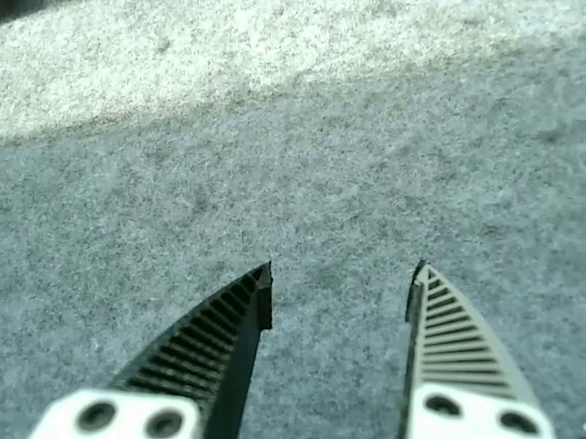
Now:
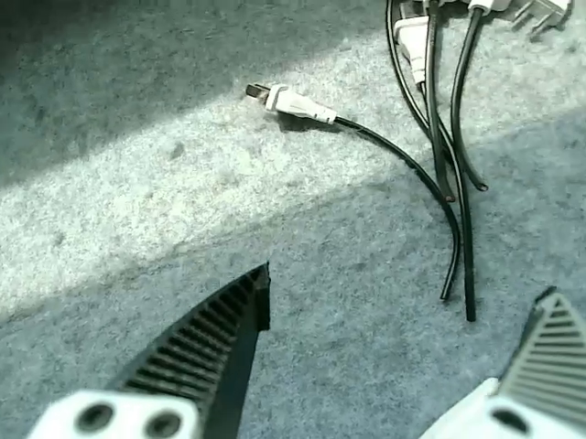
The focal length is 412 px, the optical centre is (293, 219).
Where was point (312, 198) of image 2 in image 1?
[497, 41]
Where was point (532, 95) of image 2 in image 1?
out of view
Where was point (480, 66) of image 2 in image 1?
out of view
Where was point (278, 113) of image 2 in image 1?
out of view
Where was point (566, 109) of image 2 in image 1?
out of view
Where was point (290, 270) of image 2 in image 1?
[445, 125]
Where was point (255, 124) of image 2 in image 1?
out of view
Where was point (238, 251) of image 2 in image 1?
[377, 92]
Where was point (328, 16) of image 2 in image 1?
out of view
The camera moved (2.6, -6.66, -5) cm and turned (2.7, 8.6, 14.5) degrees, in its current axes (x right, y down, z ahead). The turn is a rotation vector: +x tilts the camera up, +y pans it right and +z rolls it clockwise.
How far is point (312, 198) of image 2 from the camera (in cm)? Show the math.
In image 1: (497, 41)
Lens distortion: small
Corrected for the turn = (497, 41) rotated by (-2.7, -8.6, -14.5) degrees = (378, 37)
Parallax in y = 37 - 198 = -161 px
Pixels from centre = 37 - 219 = -182 px
Depth = (focal length * move down - pixels from centre * move ahead) / parallax = (412 * (-6.66) - (-182) * (-5)) / (-161) = (-2743.92 - 910) / (-161) = -3653.92 / (-161) = 22.7 cm
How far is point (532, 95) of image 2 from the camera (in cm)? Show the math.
In image 1: out of view, so can't triangulate
Depth ≈ 22.5 cm
